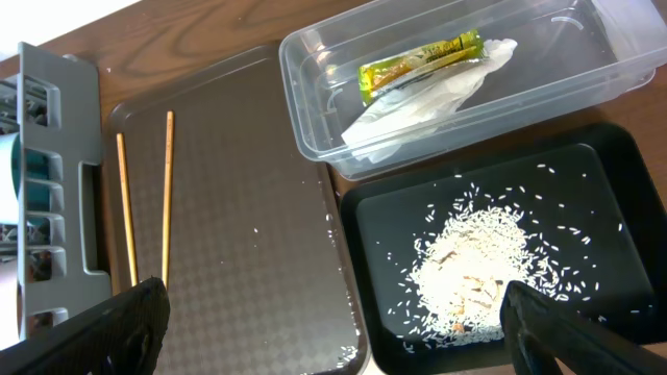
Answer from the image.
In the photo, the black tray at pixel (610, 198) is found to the right of the gripper.
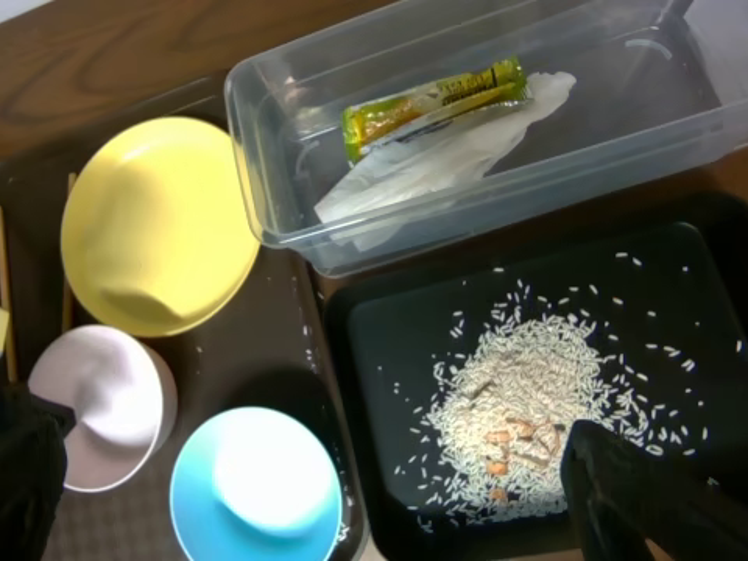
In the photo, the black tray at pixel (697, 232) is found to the right of the gripper.
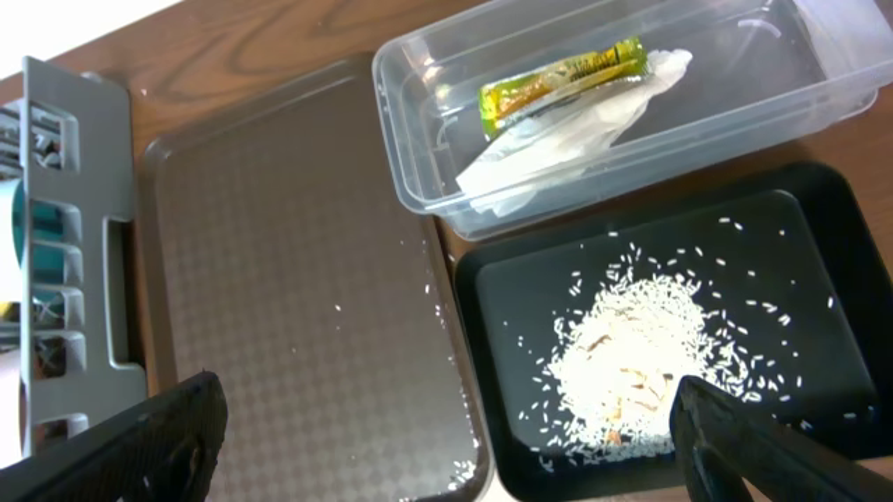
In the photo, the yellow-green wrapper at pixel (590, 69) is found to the right of the gripper.
